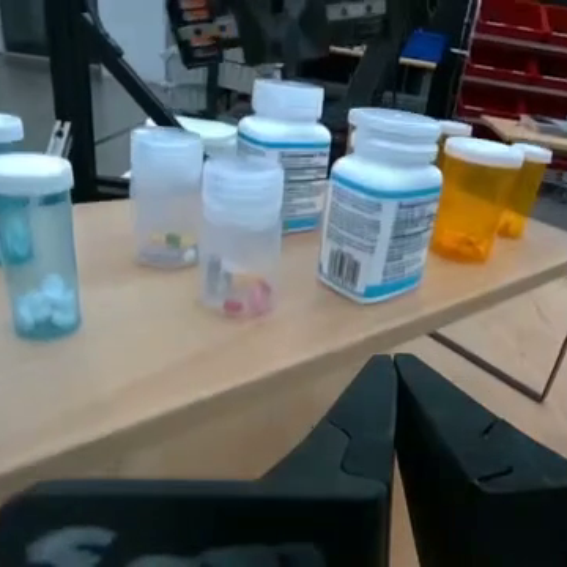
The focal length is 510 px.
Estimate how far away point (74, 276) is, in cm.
18.5
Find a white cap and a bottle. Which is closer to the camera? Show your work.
White cap: pixel (14, 174), depth ≈ 15.5 cm
Bottle: pixel (386, 178), depth ≈ 21.3 cm
Comparison: 15.5 < 21.3
Answer: white cap
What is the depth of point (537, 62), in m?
4.038
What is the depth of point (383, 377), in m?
0.091
